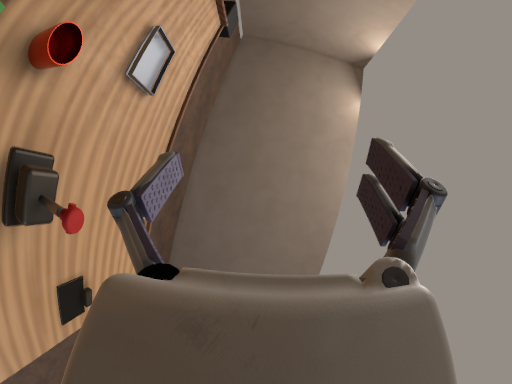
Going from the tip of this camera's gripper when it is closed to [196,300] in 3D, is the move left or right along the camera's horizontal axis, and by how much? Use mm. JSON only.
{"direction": "left", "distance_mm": 22}

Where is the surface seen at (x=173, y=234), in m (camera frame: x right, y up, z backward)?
(-1.378, -0.710, -3.267)

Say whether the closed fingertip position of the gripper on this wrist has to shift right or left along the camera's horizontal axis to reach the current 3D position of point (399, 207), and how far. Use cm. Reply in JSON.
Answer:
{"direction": "right", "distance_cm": 5.8}

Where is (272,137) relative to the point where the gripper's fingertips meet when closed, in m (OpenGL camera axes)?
(0.260, 0.875, -3.216)

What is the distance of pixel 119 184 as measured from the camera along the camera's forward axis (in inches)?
22.26

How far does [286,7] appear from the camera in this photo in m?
2.450

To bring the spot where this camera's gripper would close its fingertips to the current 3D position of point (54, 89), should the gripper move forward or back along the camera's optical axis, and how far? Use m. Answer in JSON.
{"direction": "forward", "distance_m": 0.106}

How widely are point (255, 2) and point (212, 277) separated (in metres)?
3.987

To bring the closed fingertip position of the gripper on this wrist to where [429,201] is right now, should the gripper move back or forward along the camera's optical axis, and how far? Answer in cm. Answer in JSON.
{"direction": "back", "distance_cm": 6.7}

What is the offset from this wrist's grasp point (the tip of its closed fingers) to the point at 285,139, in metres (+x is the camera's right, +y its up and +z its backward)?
(0.473, 0.844, -3.211)

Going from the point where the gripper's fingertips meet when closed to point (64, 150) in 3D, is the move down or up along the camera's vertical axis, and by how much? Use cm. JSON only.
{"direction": "up", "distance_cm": 7.3}

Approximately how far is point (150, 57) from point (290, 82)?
340.6 centimetres

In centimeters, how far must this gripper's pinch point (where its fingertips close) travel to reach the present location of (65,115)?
46.4

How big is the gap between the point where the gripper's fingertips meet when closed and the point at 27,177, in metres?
0.335

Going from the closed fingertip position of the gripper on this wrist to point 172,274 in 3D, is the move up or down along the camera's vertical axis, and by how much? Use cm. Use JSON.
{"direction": "down", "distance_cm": 4.2}

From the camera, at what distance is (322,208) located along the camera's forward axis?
329.7cm

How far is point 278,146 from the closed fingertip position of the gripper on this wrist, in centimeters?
330.9

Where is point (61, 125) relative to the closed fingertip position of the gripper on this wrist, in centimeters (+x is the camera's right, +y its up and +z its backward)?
(-41.7, 12.2, -15.8)

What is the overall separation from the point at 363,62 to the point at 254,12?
7.409 feet

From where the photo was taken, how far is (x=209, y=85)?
9.518 feet
